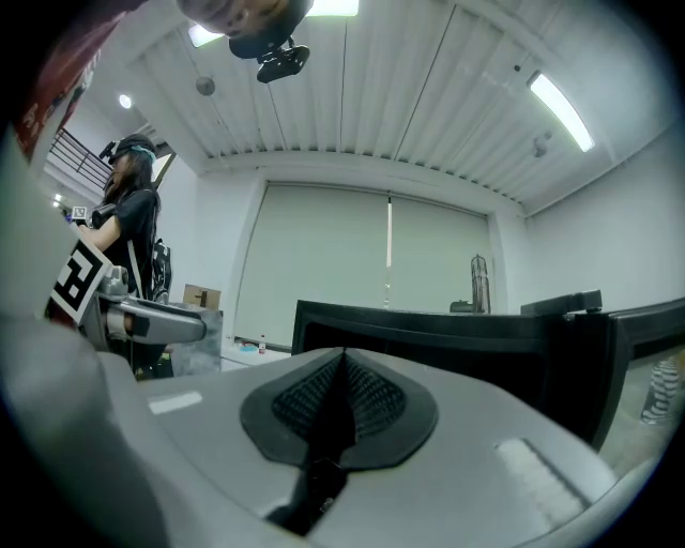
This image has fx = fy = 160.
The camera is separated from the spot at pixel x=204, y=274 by 1.57m.
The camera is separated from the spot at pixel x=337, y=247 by 1.87m.
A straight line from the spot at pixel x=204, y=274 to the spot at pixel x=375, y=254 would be 2.06m long.
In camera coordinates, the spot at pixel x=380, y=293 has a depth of 1.79m.
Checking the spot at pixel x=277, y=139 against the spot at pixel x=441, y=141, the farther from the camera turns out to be the spot at pixel x=277, y=139.
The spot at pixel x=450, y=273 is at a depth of 1.86m.
